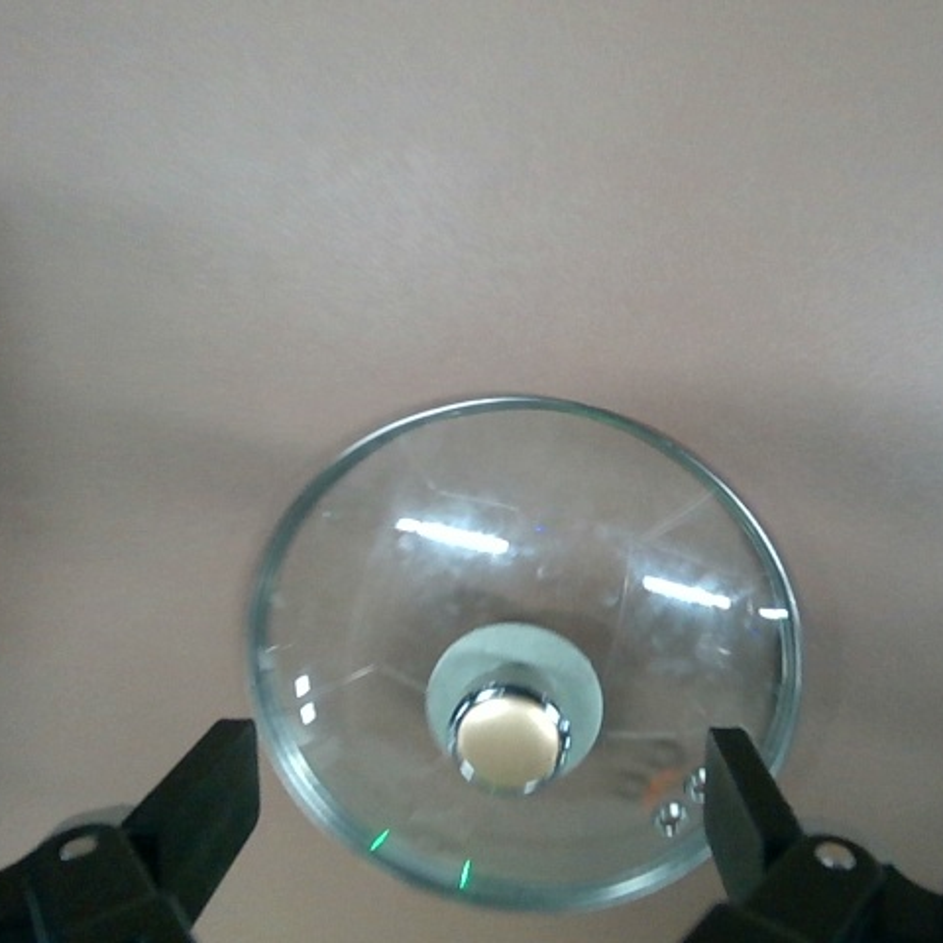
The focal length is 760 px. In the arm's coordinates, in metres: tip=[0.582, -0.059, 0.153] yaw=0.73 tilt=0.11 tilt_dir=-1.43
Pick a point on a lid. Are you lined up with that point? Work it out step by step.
Lid: at (525, 531)
Where the gripper would land: (530, 558)
Offset right in the image ≈ -0.001 m
Offset up in the image ≈ 0.012 m
Image right, in the arm's axes = (cos(yaw), sin(yaw)) = (cos(0.73), sin(0.73)) = (0.745, 0.667)
Image up, in the arm's axes = (-sin(yaw), cos(yaw)) = (-0.667, 0.745)
Move = offset right * image right + offset up * image up = -0.001 * (0.745, 0.667) + 0.012 * (-0.667, 0.745) = (-0.009, 0.008) m
New position = tip + move = (0.582, -0.059) + (-0.009, 0.008) = (0.573, -0.051) m
Length of the move = sqrt((-0.009)^2 + 0.008^2) = 0.012 m
Lined up (within 0.02 m)? 0.012 < 0.02, so yes
